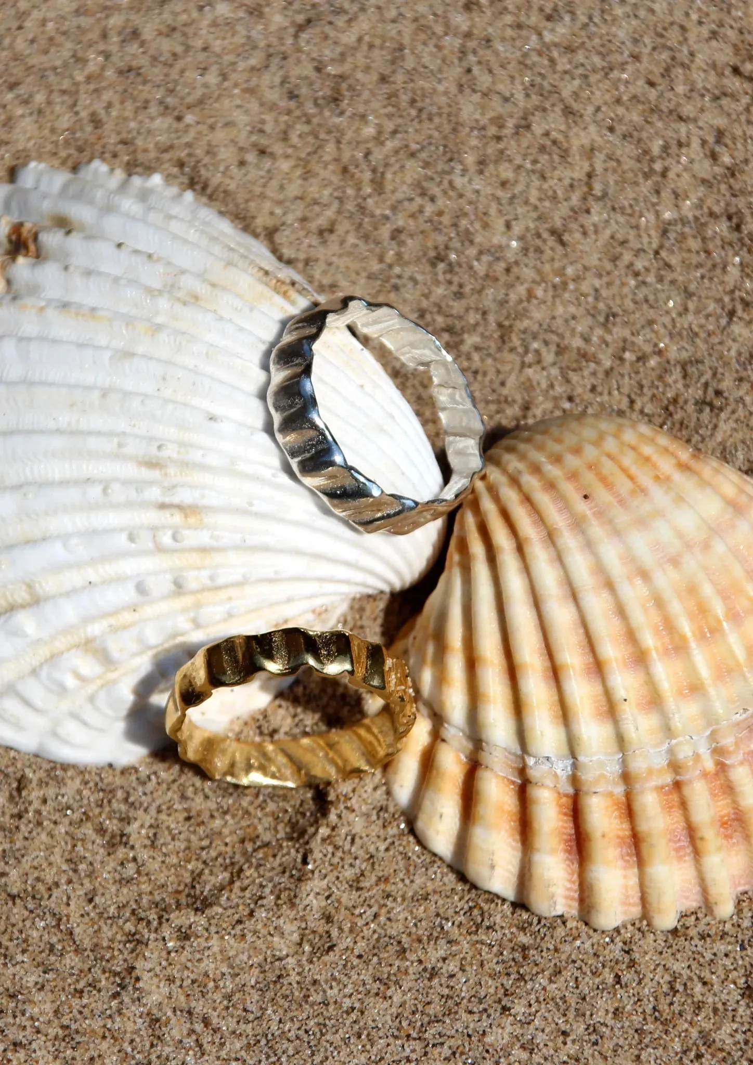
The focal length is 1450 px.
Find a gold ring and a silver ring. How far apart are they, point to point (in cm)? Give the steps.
Gold ring: at (299, 750), depth: about 12.9 cm
Silver ring: at (324, 445), depth: about 11.5 cm
Offset in the image plane: about 2.6 cm
Depth offset = 12.9 - 11.5 = 1.4 cm
Total distance = sqrt(offset in the image plane^2 + depth offset^2) = sqrt(2.6^2 + 1.4^2) = 3.0 cm
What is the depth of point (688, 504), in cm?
12.6
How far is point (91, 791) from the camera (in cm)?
13.0
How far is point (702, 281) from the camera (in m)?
0.14
